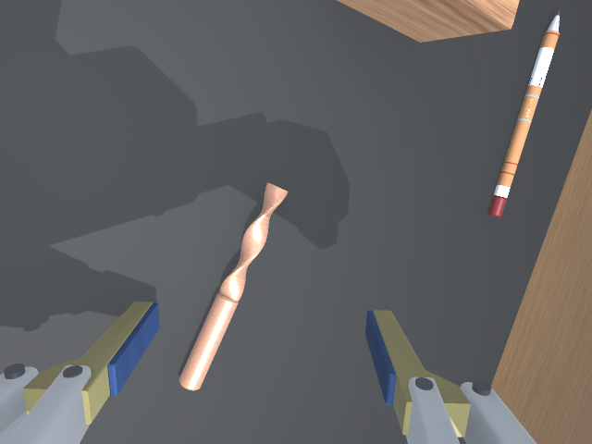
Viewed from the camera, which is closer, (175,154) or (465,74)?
(175,154)

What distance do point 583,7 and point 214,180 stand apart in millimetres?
277

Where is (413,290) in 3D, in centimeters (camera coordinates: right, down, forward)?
(7.1, 4.1, 24.4)

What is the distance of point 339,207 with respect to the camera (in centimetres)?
19.7

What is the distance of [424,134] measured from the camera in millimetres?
217

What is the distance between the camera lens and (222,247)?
168mm

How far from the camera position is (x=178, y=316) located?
165mm

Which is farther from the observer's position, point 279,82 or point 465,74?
point 465,74

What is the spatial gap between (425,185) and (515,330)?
1.75 m

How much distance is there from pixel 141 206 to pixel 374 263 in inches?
4.93

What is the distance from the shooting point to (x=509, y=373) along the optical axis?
175.1 centimetres

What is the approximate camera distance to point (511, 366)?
1.75 metres

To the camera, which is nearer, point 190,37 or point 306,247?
point 190,37

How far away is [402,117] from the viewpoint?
0.20 m

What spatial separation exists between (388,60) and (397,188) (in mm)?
63

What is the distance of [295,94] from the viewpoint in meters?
0.17

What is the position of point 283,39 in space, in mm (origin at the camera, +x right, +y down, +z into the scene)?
(-5, -72, 161)
